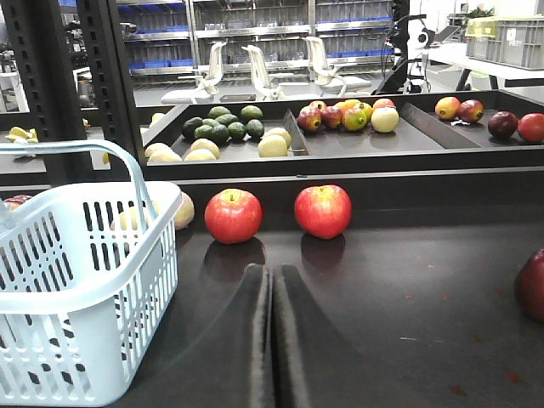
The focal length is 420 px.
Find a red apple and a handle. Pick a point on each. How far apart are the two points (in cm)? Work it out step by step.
Red apple: pixel (233, 212), depth ≈ 68.2 cm
Handle: pixel (74, 146), depth ≈ 41.6 cm
Gap in the image plane ≈ 15.4 cm
Depth gap = 68.2 - 41.6 = 26.6 cm
Straight-line distance = √(gap in the image plane² + depth gap²) = √(15.4² + 26.6²) = 30.7 cm
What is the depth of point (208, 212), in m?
0.703
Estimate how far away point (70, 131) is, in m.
0.856
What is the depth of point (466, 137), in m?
1.043
